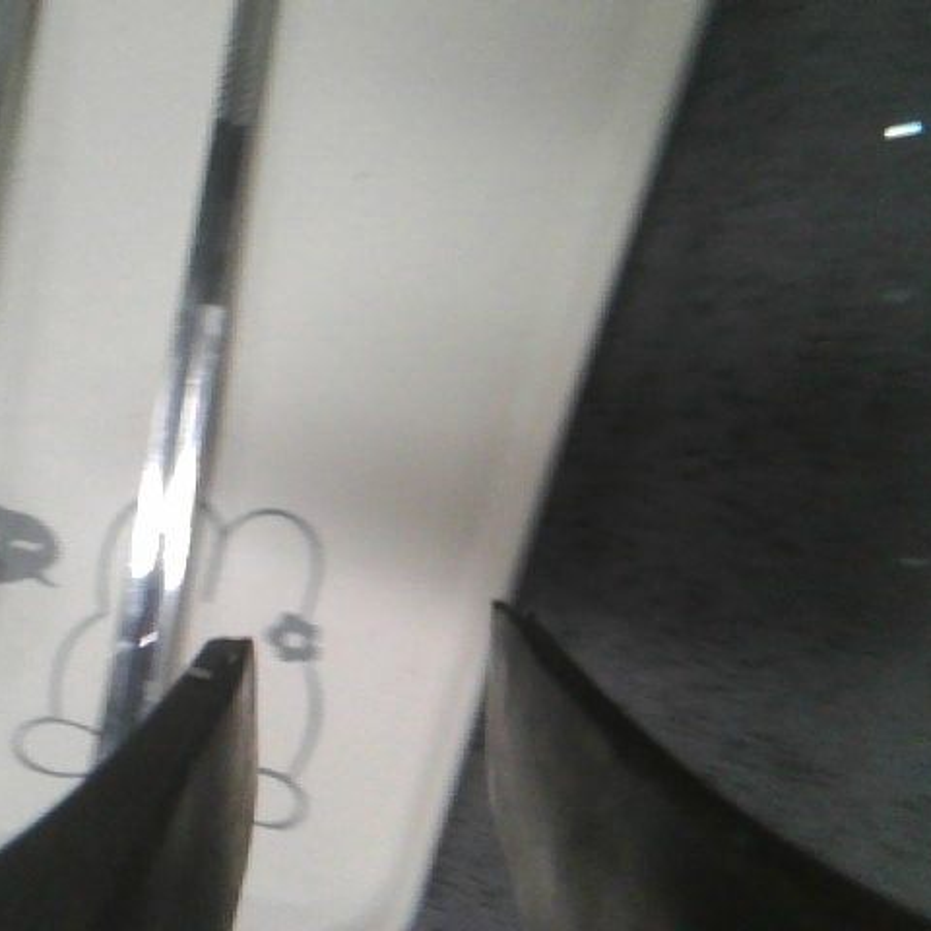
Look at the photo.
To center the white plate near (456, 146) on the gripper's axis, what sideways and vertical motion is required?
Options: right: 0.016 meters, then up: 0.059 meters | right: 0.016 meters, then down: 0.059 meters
right: 0.016 meters, then up: 0.059 meters
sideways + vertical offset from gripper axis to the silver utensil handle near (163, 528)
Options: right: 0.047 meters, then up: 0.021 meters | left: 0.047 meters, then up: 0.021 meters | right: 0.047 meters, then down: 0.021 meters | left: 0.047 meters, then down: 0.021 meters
left: 0.047 meters, then down: 0.021 meters
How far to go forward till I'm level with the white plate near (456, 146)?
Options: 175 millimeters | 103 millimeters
103 millimeters
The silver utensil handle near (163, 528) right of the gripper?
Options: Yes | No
No
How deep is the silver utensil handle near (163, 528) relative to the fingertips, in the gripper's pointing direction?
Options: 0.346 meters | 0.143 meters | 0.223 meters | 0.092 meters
0.092 meters
